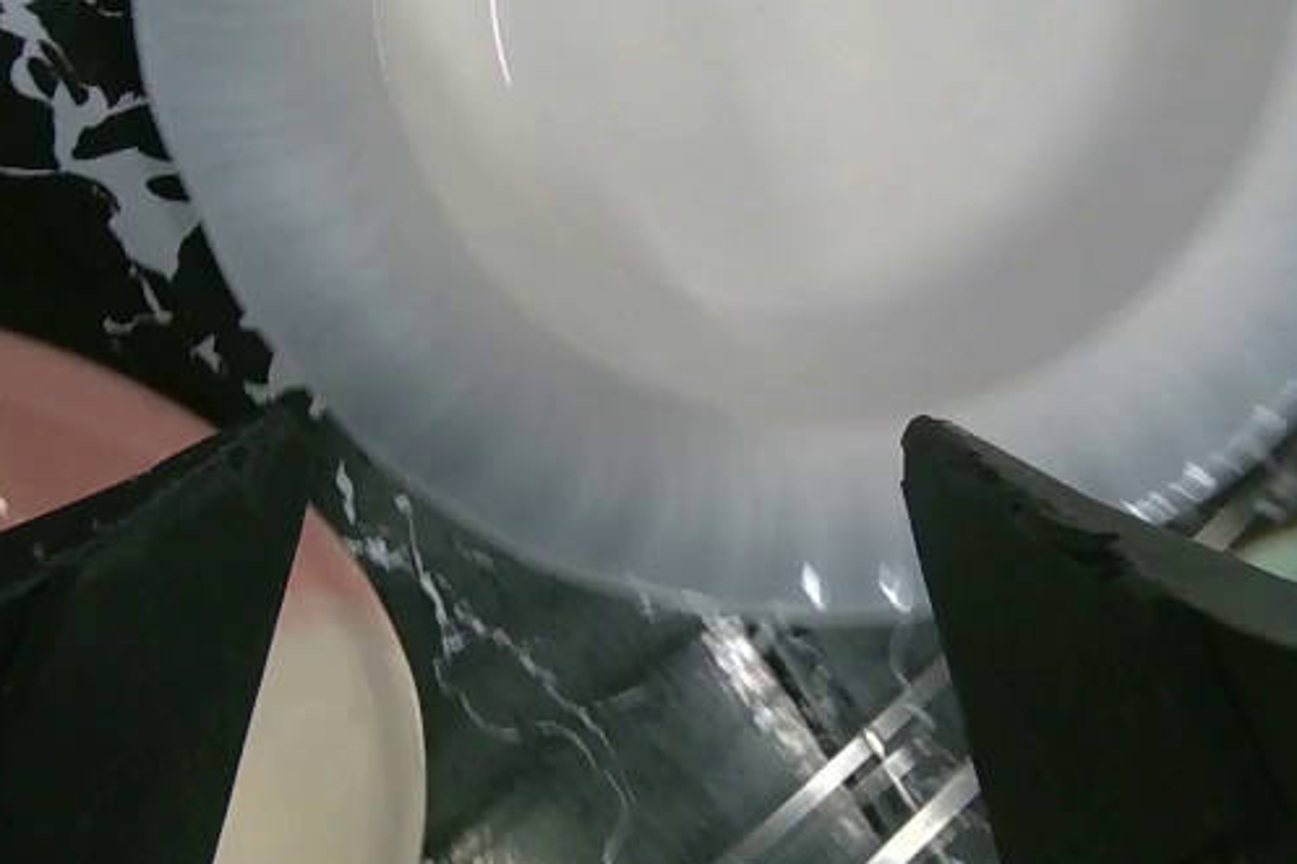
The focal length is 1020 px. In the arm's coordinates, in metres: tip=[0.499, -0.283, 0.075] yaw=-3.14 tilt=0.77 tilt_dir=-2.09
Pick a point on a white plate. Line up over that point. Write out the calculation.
White plate: pixel (698, 74)
Where the gripper would land: (555, 392)
Offset right in the picture ≈ 0.029 m
Offset up in the picture ≈ 0.052 m
Picture right, in the arm's axes = (cos(yaw), sin(yaw)) = (cos(-3.14), sin(-3.14)) = (-1.000, -0.002)
Picture up, in the arm's axes = (-sin(yaw), cos(yaw)) = (0.002, -1.000)
Move = offset right * picture right + offset up * picture up = 0.029 * (-1.000, -0.002) + 0.052 * (0.002, -1.000) = (-0.029, -0.052) m
Goal = tip + move = (0.499, -0.283) + (-0.029, -0.052) = (0.470, -0.335) m
Length of the move = sqrt((-0.029)^2 + (-0.052)^2) = 0.060 m
Already lined up (within 0.02 m)? 0.060 >= 0.02, so no
